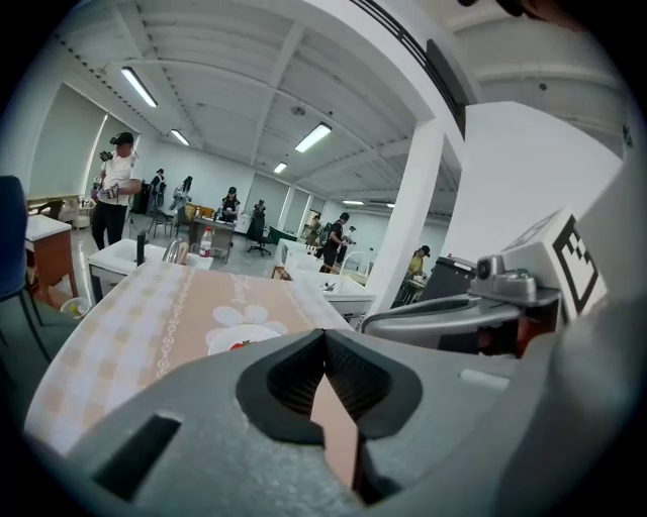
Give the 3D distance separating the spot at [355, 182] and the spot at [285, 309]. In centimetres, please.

Around 457 cm.

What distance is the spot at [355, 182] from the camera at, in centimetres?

Around 422 cm.

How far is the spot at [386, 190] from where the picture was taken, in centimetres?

Around 404 cm.

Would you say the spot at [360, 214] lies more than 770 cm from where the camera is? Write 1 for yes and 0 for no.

0

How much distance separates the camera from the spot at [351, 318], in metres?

Around 1.26 m.

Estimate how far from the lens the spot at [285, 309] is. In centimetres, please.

Around 42 cm.

